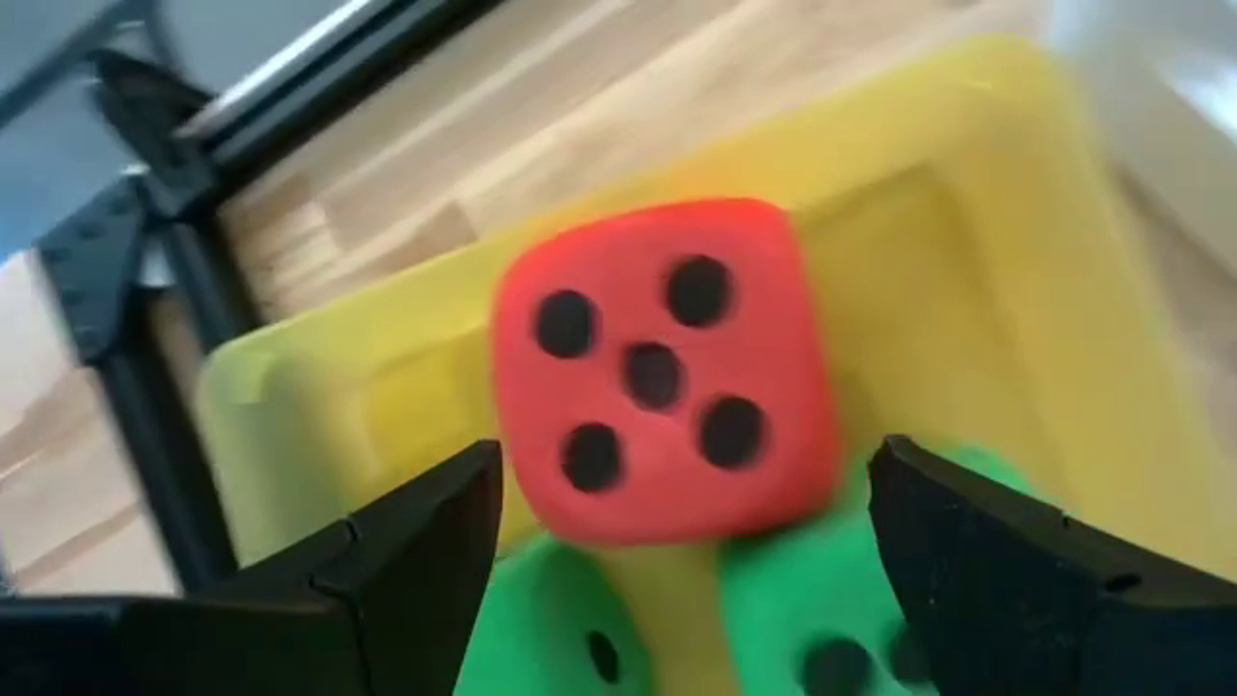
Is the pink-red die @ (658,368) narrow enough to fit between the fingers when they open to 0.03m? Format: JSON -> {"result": false}
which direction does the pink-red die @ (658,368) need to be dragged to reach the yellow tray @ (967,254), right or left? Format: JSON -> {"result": "right"}
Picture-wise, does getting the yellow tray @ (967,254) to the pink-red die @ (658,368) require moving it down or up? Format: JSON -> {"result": "down"}
